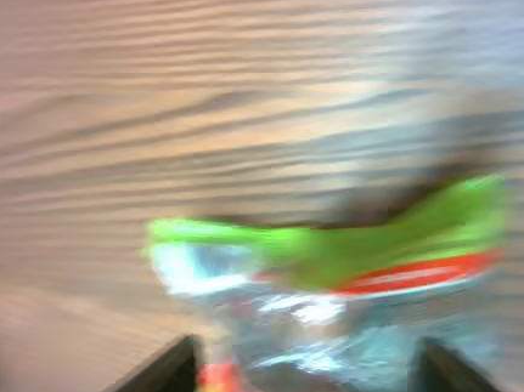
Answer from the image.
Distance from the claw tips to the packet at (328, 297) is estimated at 0.060 meters.
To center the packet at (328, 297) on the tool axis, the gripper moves 0.008 meters to the right and 0.023 meters down.
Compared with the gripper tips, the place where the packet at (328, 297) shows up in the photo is higher.
